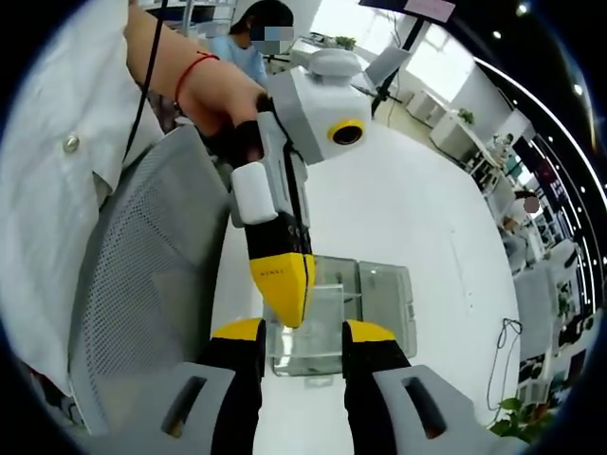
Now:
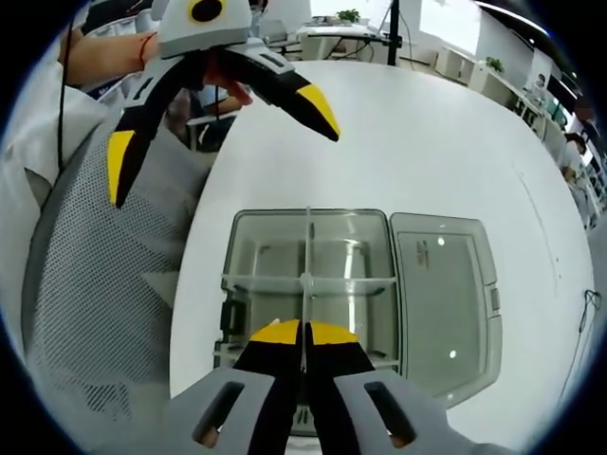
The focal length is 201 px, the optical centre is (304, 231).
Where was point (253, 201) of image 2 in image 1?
hidden
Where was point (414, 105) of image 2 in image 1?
[381, 169]
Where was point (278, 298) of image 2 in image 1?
hidden
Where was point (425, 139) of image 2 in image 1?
[382, 203]
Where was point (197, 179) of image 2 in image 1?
[222, 205]
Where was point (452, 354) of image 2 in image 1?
hidden
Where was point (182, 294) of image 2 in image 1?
[219, 298]
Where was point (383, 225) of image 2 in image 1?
[355, 266]
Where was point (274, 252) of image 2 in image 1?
hidden
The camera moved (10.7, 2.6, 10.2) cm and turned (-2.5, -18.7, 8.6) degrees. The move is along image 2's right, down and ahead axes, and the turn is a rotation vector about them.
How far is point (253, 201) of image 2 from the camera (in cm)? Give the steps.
In image 1: hidden, so can't triangulate
Estimated depth ≈ 21.4 cm
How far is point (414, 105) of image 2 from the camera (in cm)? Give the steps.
In image 1: (381, 169)
Lens distortion: too large to triangulate
Estimated depth ≈ 30.7 cm
